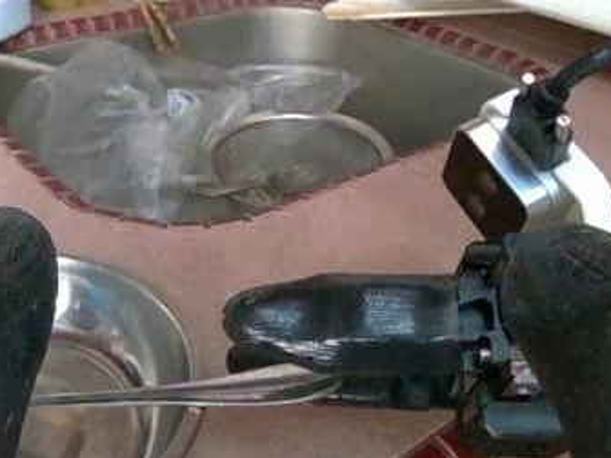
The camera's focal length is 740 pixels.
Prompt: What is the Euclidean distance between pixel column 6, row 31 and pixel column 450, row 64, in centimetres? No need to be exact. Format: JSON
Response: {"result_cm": 39}

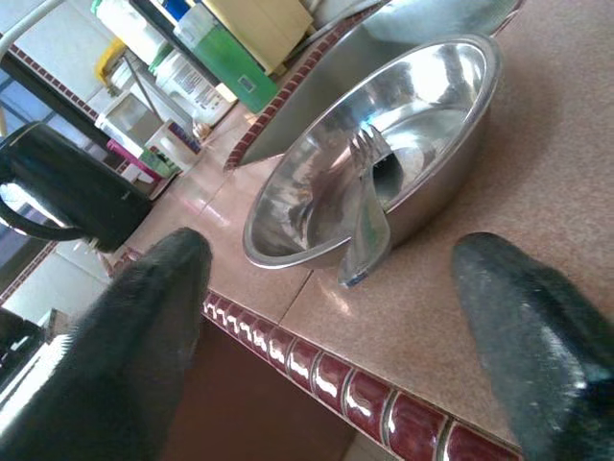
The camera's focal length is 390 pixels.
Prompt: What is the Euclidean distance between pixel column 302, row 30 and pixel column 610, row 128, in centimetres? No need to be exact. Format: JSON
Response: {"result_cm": 67}

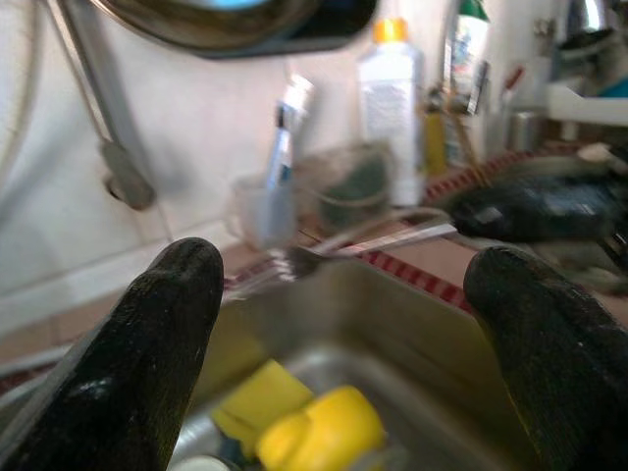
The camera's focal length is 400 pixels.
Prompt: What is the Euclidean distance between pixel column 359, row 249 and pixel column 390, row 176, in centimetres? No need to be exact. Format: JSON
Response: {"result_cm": 10}

